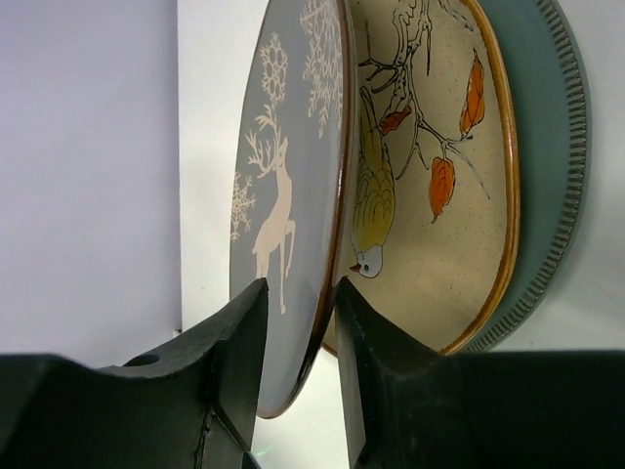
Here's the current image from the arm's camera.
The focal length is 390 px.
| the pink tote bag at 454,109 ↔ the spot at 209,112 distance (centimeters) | not found |
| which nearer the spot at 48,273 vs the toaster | no toaster in view |
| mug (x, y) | not in frame |
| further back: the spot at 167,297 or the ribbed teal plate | spot at 167,297 |
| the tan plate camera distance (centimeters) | 17.1 |
